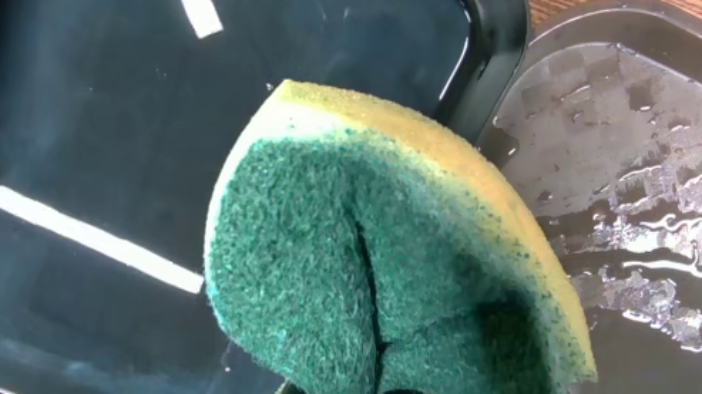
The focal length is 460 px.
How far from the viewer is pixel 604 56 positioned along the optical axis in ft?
0.564

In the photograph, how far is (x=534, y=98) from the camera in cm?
17.8

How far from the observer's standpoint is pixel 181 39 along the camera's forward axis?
0.572 ft

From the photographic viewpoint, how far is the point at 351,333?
7.0cm

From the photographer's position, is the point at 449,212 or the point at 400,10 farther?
the point at 400,10

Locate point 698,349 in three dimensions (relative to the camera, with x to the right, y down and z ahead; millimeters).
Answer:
(163, 71, 212)

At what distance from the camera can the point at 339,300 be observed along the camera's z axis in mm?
70

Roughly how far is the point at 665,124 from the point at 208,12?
181 millimetres

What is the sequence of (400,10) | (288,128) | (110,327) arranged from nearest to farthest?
1. (288,128)
2. (400,10)
3. (110,327)

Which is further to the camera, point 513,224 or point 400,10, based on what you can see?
point 400,10

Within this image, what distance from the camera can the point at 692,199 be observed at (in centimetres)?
18.9

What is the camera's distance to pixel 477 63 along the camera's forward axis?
166mm

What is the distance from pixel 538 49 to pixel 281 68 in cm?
9.6

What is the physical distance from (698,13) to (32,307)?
0.304 metres

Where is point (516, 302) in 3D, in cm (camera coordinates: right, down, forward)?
(2.5, 1.6, 6.8)

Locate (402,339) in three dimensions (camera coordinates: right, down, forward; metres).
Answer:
(0.008, 0.022, 0.071)

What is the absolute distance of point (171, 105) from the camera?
0.598 feet

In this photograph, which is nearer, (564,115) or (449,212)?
(449,212)

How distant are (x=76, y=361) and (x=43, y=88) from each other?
130 mm

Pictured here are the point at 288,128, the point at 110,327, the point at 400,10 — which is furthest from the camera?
the point at 110,327

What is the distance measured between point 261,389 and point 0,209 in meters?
0.141

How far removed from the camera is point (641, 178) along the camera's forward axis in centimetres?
18.7
